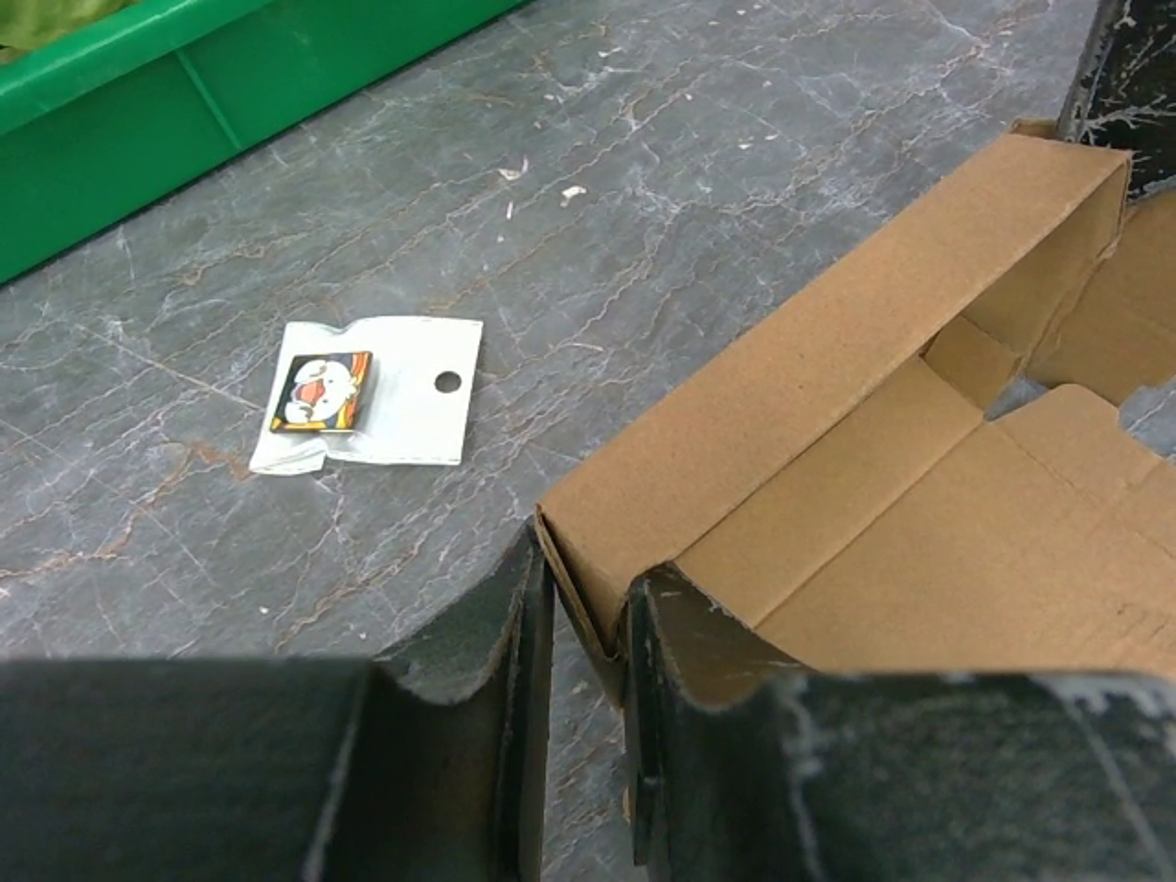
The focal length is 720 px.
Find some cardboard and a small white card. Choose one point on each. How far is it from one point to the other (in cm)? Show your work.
Cardboard: pixel (827, 478), depth ≈ 19.7 cm
Small white card: pixel (410, 403), depth ≈ 21.0 cm
Offset in the image plane ≈ 12.0 cm
Depth offset = 21.0 − 19.7 = 1.3 cm
Distance = √(offset in the image plane² + depth offset²) = √(12.0² + 1.3²) = 12.1 cm
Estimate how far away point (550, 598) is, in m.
0.117
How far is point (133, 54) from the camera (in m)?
0.213
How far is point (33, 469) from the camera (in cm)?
21.7
